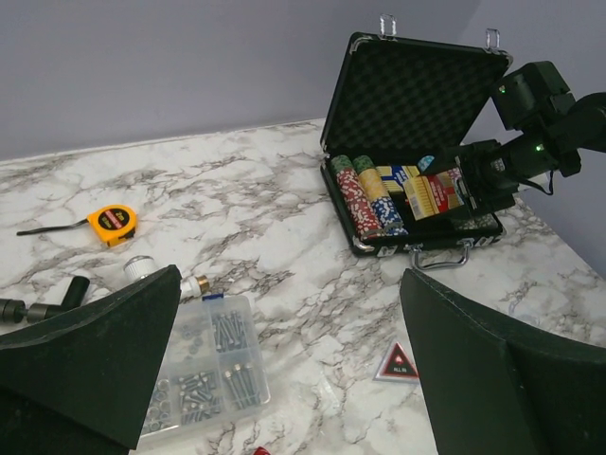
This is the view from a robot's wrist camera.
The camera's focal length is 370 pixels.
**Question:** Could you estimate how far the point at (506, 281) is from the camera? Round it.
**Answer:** 25 inches

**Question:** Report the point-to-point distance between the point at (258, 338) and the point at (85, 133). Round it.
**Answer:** 17 inches

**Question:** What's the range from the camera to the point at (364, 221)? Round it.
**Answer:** 23 inches

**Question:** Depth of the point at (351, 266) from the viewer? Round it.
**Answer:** 23 inches

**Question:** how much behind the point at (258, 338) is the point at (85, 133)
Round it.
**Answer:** 6 inches

